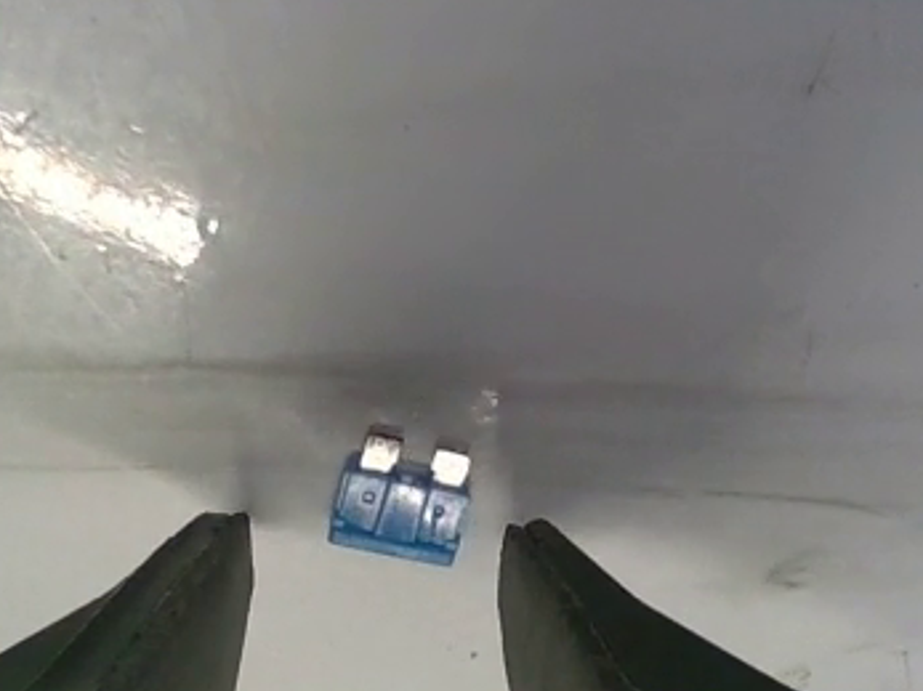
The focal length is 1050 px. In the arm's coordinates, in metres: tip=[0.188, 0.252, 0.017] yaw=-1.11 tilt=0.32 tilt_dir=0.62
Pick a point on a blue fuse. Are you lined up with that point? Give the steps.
Blue fuse: at (395, 506)
Going straight down, the gripper lands at: (355, 529)
Error right in the picture ≈ 0.006 m
Error up in the picture ≈ 0.003 m
Picture right, in the arm's axes = (cos(yaw), sin(yaw)) = (cos(-1.11), sin(-1.11)) = (0.445, -0.896)
Picture up, in the arm's axes = (-sin(yaw), cos(yaw)) = (0.896, 0.445)
Move = error right · picture right + error up · picture up = 0.006 · (0.445, -0.896) + 0.003 · (0.896, 0.445) = (0.005, -0.004) m
New position = tip + move = (0.188, 0.252) + (0.005, -0.004) = (0.193, 0.248) m
Distance to move = √(0.005² + (-0.004)²) = 0.006 m
Lined up (within 0.02 m)? 0.006 < 0.02, so yes
